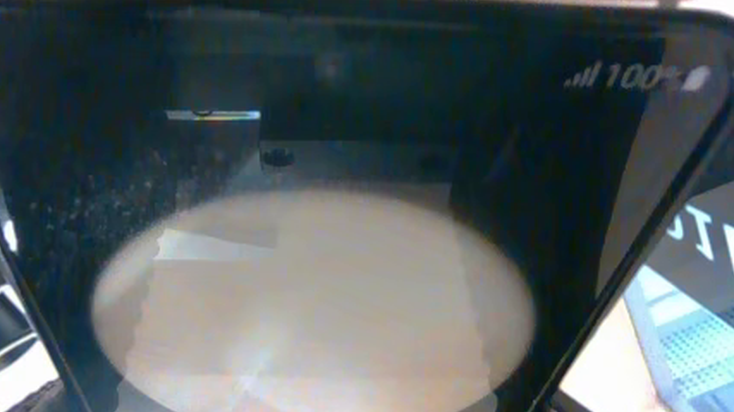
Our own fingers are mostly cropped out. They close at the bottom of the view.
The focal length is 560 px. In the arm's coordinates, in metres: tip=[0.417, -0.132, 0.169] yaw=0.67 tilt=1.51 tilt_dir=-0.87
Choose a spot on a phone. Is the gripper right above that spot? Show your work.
Phone: pixel (401, 244)
Spot straight below the gripper: (309, 407)
Offset right in the picture ~ 0.028 m
Offset up in the picture ~ 0.013 m
Picture right, in the arm's axes = (cos(yaw), sin(yaw)) = (cos(0.67), sin(0.67)) = (0.784, 0.621)
Picture up, in the arm's axes = (-sin(yaw), cos(yaw)) = (-0.621, 0.784)
Move = offset right * picture right + offset up * picture up = 0.028 * (0.784, 0.621) + 0.013 * (-0.621, 0.784) = (0.014, 0.028) m
New position = tip + move = (0.417, -0.132) + (0.014, 0.028) = (0.431, -0.104) m
Length of the move = sqrt(0.014**2 + 0.028**2) = 0.031 m
Lined up (within 0.02 m)? 0.031 >= 0.02, so no
